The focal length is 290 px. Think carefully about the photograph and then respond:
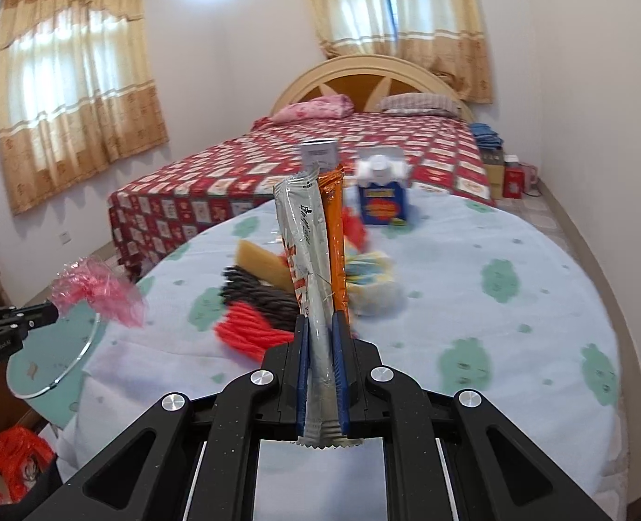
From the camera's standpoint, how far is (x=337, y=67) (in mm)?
2192

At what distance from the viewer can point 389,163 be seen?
376 millimetres

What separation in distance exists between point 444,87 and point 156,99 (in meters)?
2.501

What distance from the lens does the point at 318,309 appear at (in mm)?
118

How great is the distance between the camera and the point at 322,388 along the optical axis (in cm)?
9.9

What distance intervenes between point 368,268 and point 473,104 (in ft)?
7.969

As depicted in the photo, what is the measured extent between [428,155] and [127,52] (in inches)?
100.98

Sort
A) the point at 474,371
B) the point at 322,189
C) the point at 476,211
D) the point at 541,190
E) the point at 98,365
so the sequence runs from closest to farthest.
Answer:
the point at 322,189, the point at 474,371, the point at 98,365, the point at 476,211, the point at 541,190

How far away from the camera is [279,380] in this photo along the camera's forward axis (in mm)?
79

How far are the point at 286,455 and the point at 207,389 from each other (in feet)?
0.303

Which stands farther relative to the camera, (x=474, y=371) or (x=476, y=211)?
(x=476, y=211)

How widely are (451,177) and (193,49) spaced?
299.5cm

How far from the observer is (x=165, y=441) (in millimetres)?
48

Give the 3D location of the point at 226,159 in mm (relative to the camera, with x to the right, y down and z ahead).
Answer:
(-421, -453, 1190)

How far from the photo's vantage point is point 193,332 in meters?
0.275

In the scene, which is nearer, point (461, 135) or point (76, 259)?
point (461, 135)

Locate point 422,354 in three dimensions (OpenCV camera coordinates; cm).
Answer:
(8.4, 7.8, 21.8)

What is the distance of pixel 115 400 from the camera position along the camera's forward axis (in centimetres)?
18.2

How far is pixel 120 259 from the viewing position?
4.558 ft

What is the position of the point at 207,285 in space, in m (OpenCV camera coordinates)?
(-0.141, 0.032, 0.342)

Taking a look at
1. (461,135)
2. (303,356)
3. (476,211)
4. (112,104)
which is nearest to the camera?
(303,356)

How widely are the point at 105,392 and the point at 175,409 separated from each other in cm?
21.8

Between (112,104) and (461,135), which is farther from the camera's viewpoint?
(112,104)
